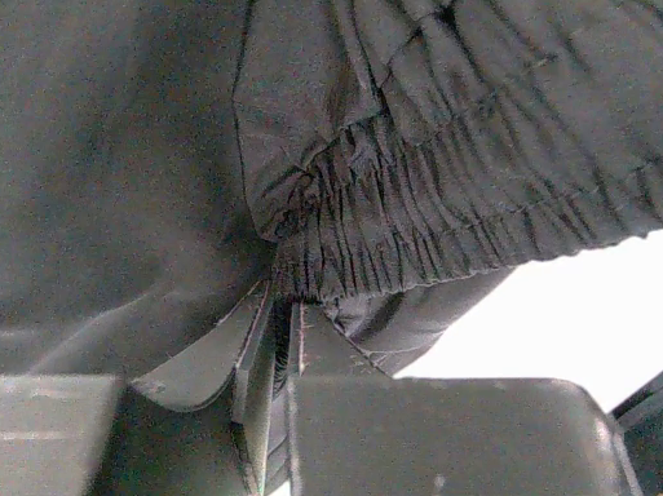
Which is nearest the camera out of the point at <38, 140> and the point at <226, 194>? Answer in a sentence. Between the point at <38, 140> and the point at <226, 194>, the one closer to the camera is the point at <38, 140>.
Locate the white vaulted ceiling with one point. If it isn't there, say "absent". absent
Please tell me the depth of the waistband near <418, 246> as seen from the camera. Answer in a sentence. If it isn't there, say "absent". In camera coordinates, the waistband near <418, 246> has a depth of 14.8 centimeters.
I'd like the distance from the camera to the point at <195, 76>. Answer in a sentence. The camera is separated from the point at <195, 76> by 12.9 centimeters.
